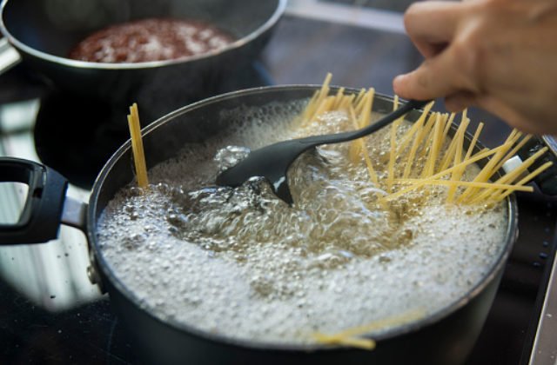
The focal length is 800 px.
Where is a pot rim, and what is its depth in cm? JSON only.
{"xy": [289, 345], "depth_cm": 40.7}
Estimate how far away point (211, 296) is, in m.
0.460
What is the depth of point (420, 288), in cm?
45.4
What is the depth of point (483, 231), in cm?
49.2
